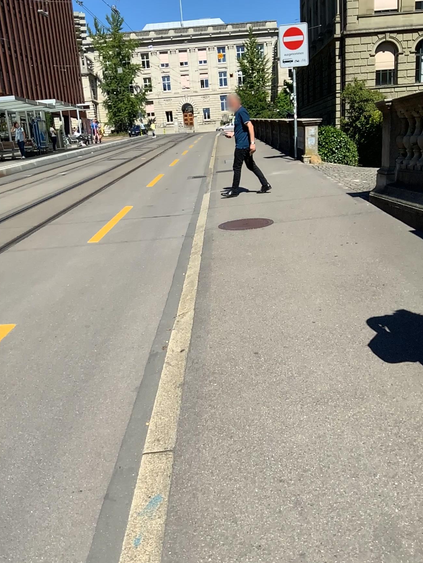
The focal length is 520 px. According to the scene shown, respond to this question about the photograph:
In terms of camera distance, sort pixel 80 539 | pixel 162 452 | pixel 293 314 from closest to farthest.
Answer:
pixel 80 539, pixel 162 452, pixel 293 314

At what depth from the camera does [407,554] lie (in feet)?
5.35

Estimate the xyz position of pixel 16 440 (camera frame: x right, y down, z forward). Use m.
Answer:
(-1.00, 0.82, 2.65)

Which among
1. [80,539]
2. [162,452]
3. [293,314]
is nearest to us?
[80,539]

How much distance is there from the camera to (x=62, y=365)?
11.4 feet

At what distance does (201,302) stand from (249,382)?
53.0 inches

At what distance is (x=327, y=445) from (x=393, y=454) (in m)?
0.27

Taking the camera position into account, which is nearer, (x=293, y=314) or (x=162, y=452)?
(x=162, y=452)

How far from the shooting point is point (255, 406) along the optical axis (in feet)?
8.39

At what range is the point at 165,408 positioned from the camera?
2.65 meters

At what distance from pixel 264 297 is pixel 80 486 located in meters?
2.16

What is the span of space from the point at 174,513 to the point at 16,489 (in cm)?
81

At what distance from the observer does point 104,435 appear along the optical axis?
8.56ft

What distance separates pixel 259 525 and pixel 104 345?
2.16 m

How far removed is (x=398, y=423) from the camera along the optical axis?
229 centimetres

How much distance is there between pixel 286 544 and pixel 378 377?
48.0 inches

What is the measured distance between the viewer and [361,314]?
11.7ft

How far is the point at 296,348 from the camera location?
3135mm

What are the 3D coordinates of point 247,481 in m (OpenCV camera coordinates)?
(0.14, 0.80, 2.04)

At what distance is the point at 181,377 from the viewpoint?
2.95 m

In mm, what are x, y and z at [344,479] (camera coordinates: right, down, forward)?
(515, 767, 1989)
